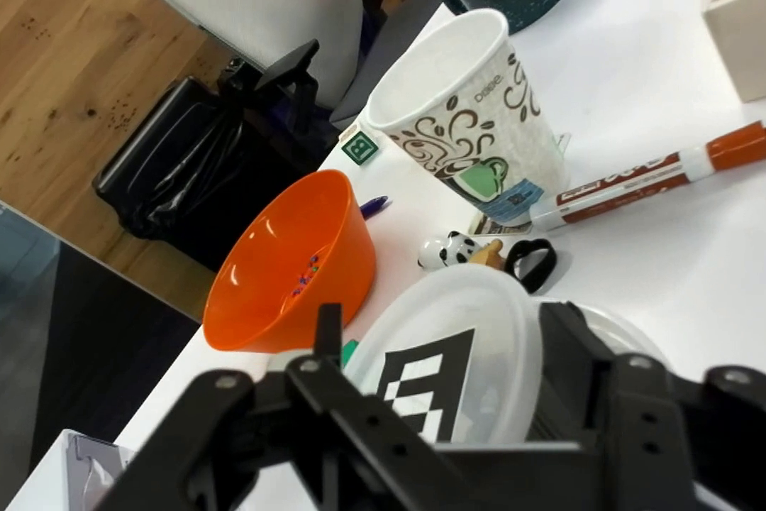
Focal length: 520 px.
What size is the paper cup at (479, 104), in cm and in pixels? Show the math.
Actual size ≈ 12.1 cm
Edges: (408, 50), (562, 167)
Size in pixels = √((562 − 408)² + (167 − 50)²) = 193 px
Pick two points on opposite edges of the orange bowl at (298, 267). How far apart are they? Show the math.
Actual size ≈ 15.4 cm
Edges: (222, 349), (360, 211)
Size in pixels = √((360 − 222)² + (349 − 211)²) = 195 px
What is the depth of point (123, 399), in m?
2.76
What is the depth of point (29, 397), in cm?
400.7
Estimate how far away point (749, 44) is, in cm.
25.2
